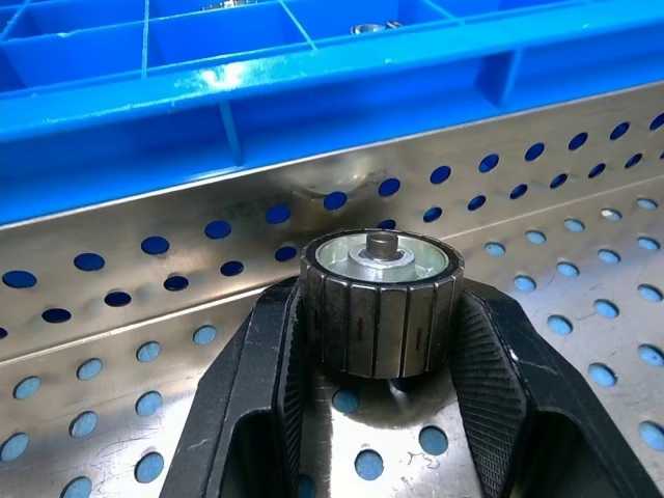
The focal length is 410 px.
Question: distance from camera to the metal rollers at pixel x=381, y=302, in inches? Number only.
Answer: 3.0

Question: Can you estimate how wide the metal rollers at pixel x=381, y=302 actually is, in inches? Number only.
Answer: 1.2

